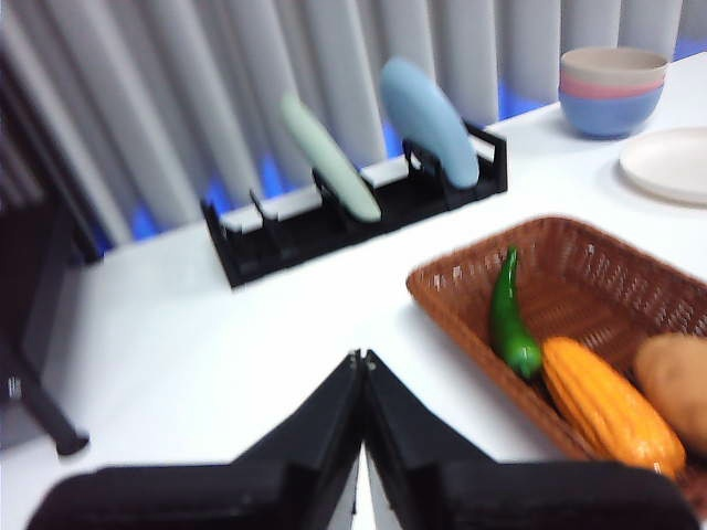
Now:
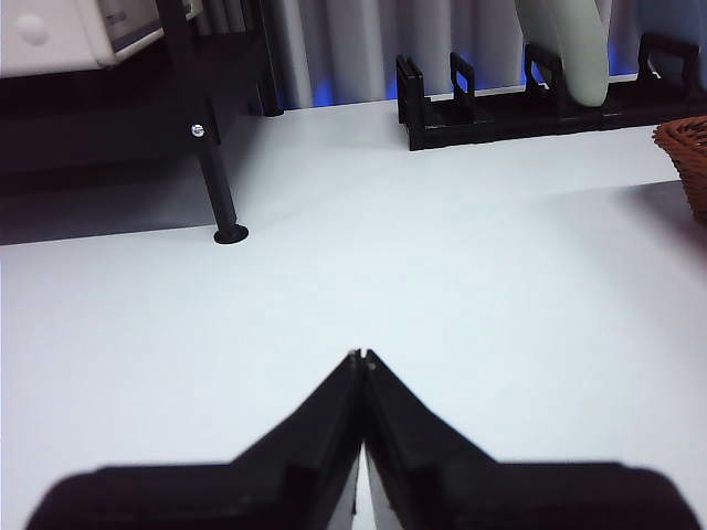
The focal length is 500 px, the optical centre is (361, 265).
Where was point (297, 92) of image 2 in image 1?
[112, 230]
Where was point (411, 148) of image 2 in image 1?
[232, 285]
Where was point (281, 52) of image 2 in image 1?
[86, 200]
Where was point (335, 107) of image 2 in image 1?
[154, 240]
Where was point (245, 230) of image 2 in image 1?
[86, 433]
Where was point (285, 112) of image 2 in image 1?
[105, 254]
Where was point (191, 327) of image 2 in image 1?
out of view
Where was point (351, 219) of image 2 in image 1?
[186, 392]
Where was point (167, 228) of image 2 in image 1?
[7, 447]
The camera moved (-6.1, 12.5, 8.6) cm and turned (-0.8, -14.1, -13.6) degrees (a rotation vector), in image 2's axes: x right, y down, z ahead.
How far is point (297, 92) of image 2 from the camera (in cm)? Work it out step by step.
In image 1: (112, 230)
Lens distortion: small
Without the rotation = (112, 230) rotated by (0.8, 14.1, 13.6) degrees = (264, 187)
Parallax in y = 187 - 92 = 95 px
Pixels from centre = 187 - 265 = -78 px
Depth = (focal length × move down - pixels from centre × move ahead) / parallax = (500 × 12.5 - (-78) × 8.6) / 95 = (6250 - (-670.8)) / 95 = 6920.8 / 95 = 72.9 cm
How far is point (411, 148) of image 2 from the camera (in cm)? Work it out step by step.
In image 1: (232, 285)
Lens distortion: small
Without the rotation = (232, 285) rotated by (0.8, 14.1, 13.6) degrees = (356, 262)
Parallax in y = 262 - 148 = 114 px
Pixels from centre = 262 - 265 = -3 px
Depth = (focal length × move down - pixels from centre × move ahead) / parallax = (500 × 12.5 - (-3) × 8.6) / 114 = (6250 - (-25.8)) / 114 = 6275.8 / 114 = 55.1 cm
